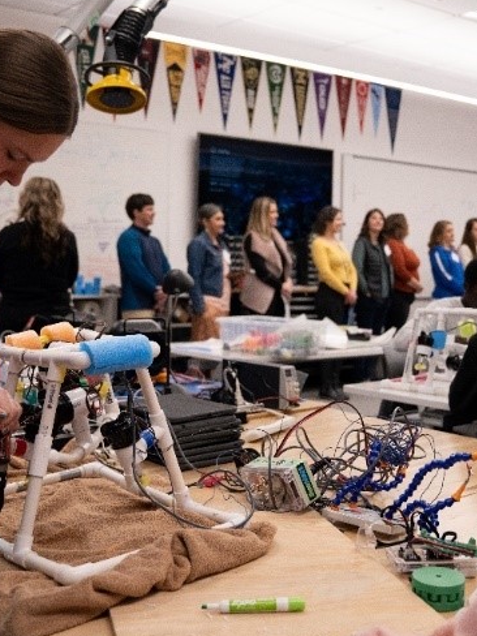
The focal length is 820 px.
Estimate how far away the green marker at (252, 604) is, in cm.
113.8
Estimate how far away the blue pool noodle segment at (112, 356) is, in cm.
135.6
